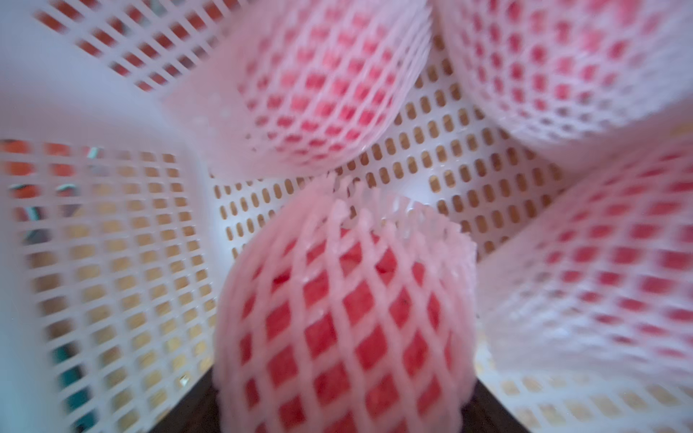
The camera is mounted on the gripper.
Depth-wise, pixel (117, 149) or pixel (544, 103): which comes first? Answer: Pixel (544, 103).
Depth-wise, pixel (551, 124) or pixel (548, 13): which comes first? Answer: Pixel (548, 13).
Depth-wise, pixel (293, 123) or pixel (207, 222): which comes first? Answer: Pixel (293, 123).
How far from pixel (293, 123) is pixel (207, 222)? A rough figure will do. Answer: 137 millimeters.
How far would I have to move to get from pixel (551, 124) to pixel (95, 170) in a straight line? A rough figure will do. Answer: 229 millimeters.
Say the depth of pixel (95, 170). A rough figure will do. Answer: 139 millimeters.
